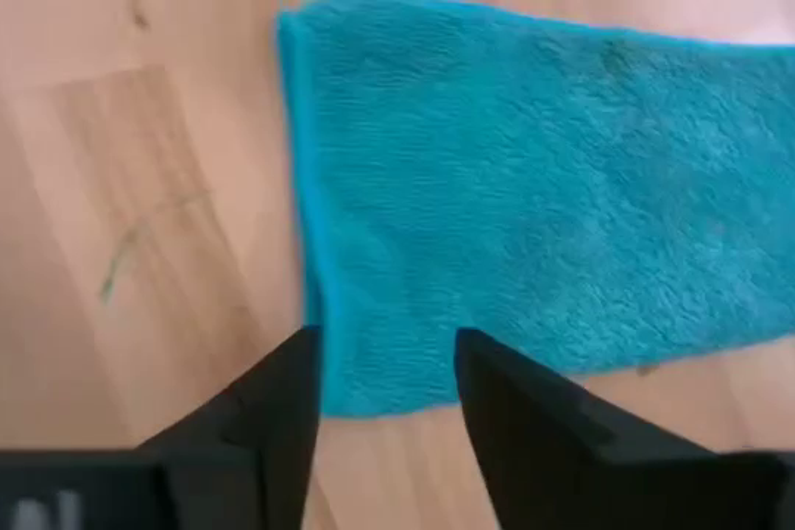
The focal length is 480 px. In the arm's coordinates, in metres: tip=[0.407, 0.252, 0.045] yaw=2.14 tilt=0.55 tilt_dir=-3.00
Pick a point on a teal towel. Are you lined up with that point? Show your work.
Teal towel: pixel (561, 171)
Where the gripper would land: (343, 342)
Offset right in the picture ≈ 0.095 m
Offset up in the picture ≈ 0.071 m
Picture right, in the arm's axes = (cos(yaw), sin(yaw)) = (cos(2.14), sin(2.14)) = (-0.539, 0.842)
Picture up, in the arm's axes = (-sin(yaw), cos(yaw)) = (-0.842, -0.539)
Move = offset right × picture right + offset up × picture up = 0.095 × (-0.539, 0.842) + 0.071 × (-0.842, -0.539) = (-0.111, 0.042) m
New position = tip + move = (0.407, 0.252) + (-0.111, 0.042) = (0.296, 0.294) m
Length of the move = √((-0.111)² + 0.042²) = 0.119 m
Lined up (within 0.02 m)? 0.119 ≥ 0.02, so no
